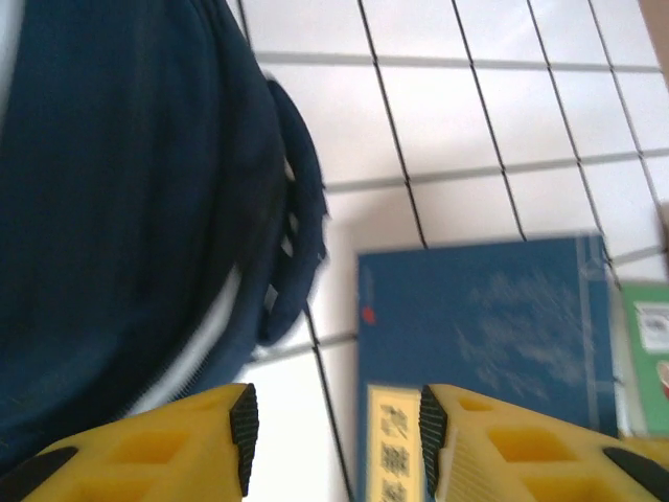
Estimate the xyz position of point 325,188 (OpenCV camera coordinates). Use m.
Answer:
(-0.005, -0.045, 0.286)

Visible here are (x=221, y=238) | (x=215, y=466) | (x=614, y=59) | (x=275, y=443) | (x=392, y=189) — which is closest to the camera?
(x=215, y=466)

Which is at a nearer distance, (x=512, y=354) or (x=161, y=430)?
(x=161, y=430)

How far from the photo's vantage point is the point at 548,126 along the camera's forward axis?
388 mm

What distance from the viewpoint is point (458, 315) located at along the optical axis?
0.708 ft

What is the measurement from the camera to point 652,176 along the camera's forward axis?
0.436 metres

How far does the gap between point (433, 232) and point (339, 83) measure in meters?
0.132

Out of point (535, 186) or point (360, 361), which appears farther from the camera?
point (535, 186)

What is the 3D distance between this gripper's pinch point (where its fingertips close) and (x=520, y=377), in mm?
139

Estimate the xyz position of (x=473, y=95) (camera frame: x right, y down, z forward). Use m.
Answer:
(0.122, -0.137, 0.358)

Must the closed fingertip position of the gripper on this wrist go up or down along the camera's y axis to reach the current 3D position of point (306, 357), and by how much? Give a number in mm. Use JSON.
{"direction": "down", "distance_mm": 30}

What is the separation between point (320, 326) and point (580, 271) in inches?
5.86

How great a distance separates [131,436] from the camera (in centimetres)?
6.8

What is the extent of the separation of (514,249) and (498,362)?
0.057m

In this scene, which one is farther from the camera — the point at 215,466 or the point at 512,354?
the point at 512,354

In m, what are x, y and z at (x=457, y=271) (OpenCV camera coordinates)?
(0.066, 0.009, 0.219)

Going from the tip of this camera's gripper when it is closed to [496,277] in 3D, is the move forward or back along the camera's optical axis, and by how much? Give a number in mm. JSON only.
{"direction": "forward", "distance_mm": 115}

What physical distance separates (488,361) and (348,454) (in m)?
0.110

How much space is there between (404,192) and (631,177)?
281 mm

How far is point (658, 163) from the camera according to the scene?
44.4 centimetres

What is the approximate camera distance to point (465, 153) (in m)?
0.341

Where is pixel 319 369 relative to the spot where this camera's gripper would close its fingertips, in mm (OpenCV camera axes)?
(-10, 39, 165)

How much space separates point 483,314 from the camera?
0.687 feet

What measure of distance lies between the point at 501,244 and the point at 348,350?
0.118 m

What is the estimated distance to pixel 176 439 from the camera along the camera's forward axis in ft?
0.231

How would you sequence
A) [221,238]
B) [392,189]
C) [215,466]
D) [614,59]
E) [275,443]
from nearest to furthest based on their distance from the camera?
[215,466] < [221,238] < [275,443] < [392,189] < [614,59]

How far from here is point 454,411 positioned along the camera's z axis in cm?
7.6
